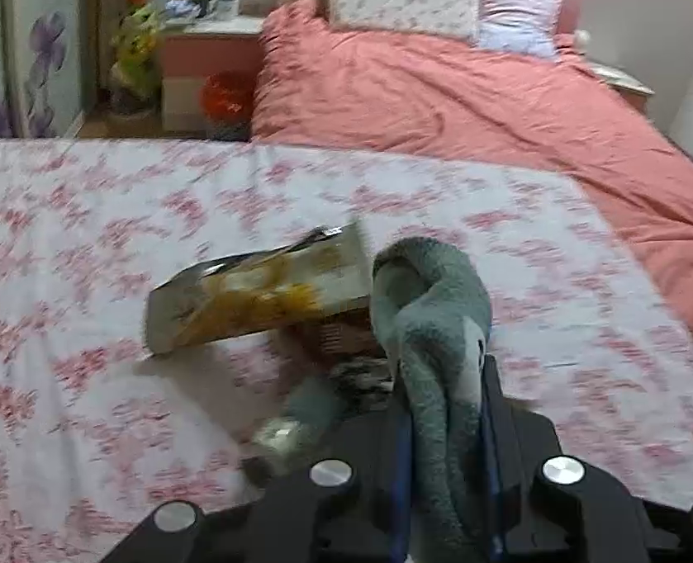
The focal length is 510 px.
<question>What's the depth to the spot at (x=270, y=277)?</question>
<answer>about 269 millimeters</answer>
<question>How much distance separates the camera from the spot at (x=672, y=136)?</question>
<answer>about 2723 millimeters</answer>
<question>Next: the spot at (x=68, y=131) or the spot at (x=347, y=295), which is closer to the camera?</question>
<answer>the spot at (x=347, y=295)</answer>
